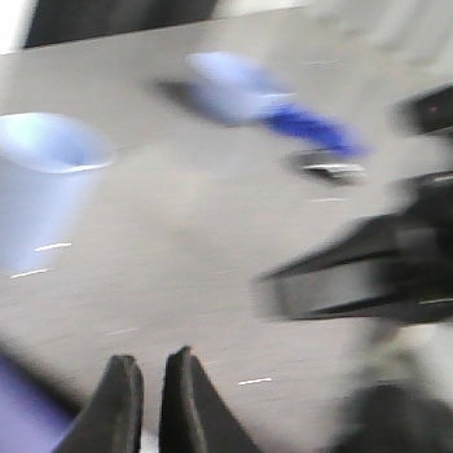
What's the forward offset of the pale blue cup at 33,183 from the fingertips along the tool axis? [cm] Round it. 35
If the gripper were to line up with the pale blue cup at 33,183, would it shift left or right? left
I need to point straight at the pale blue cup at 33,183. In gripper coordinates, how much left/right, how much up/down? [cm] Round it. 8 to the left, 7 down
